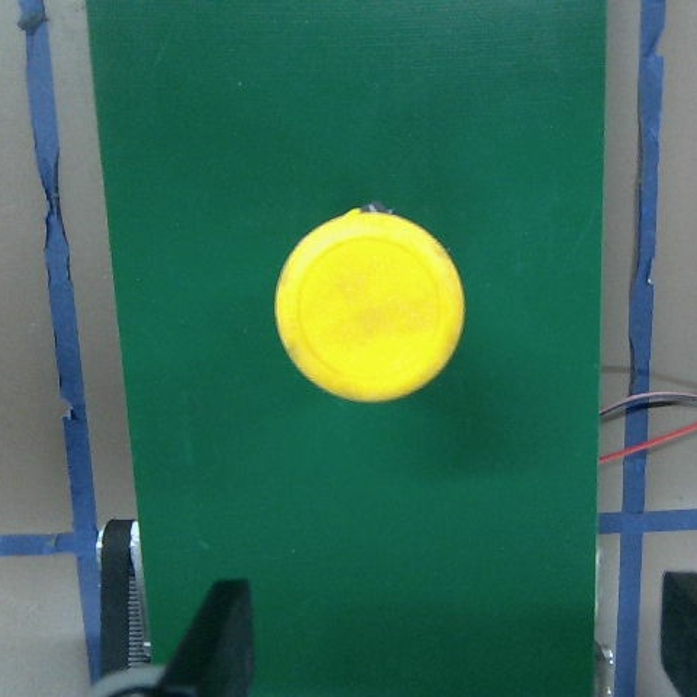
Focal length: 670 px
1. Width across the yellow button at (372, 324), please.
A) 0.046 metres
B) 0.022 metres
A
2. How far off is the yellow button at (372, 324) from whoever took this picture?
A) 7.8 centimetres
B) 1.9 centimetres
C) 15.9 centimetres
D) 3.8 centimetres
C
